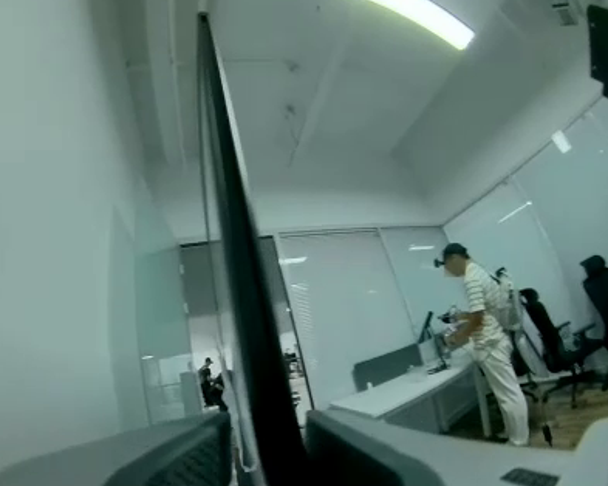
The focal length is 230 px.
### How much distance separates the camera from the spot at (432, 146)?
about 3201 millimeters

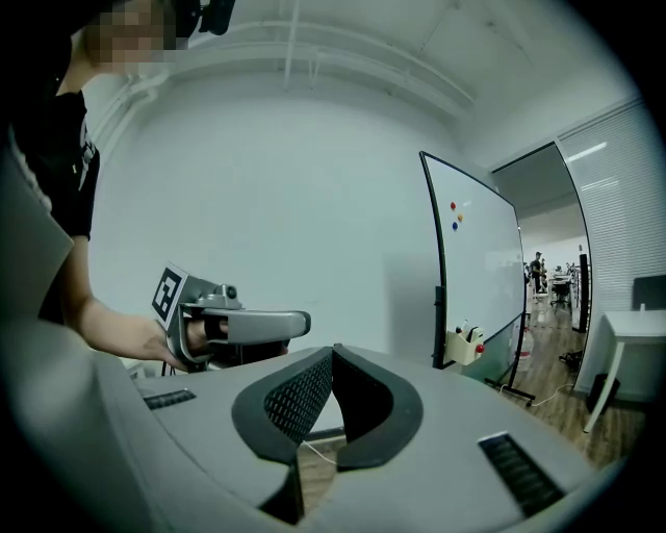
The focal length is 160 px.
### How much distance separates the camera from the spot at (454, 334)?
about 438 millimeters

